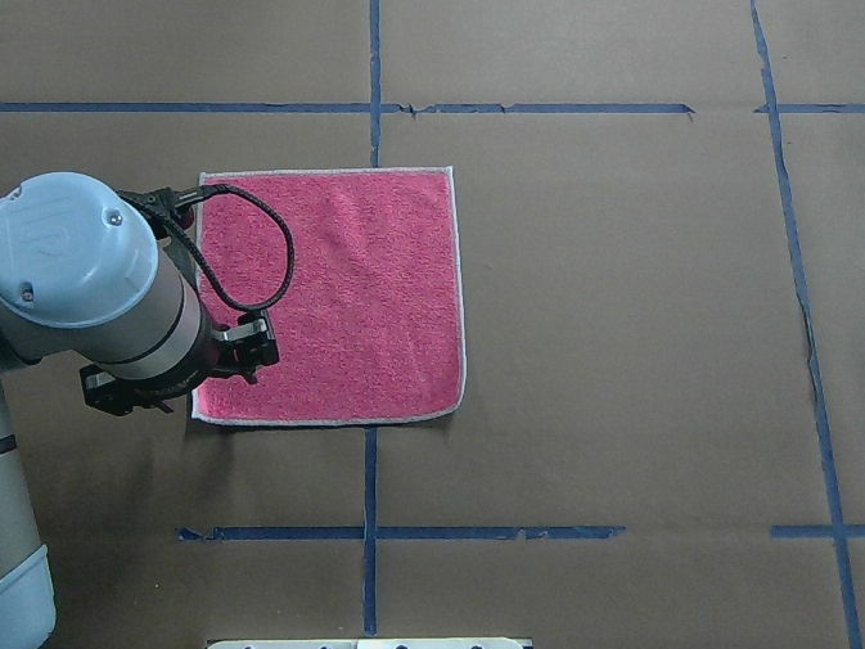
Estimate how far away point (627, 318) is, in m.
0.823
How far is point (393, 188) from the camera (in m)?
0.863
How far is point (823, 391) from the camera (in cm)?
79.5
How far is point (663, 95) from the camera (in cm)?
90.4
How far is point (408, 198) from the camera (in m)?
0.860
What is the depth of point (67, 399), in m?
0.793
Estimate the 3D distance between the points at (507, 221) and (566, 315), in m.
0.104
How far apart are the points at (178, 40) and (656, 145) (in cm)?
49.6
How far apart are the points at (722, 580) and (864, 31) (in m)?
0.570
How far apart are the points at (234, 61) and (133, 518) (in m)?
0.448
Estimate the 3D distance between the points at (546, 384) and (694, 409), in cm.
13.2
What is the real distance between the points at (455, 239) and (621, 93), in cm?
23.1
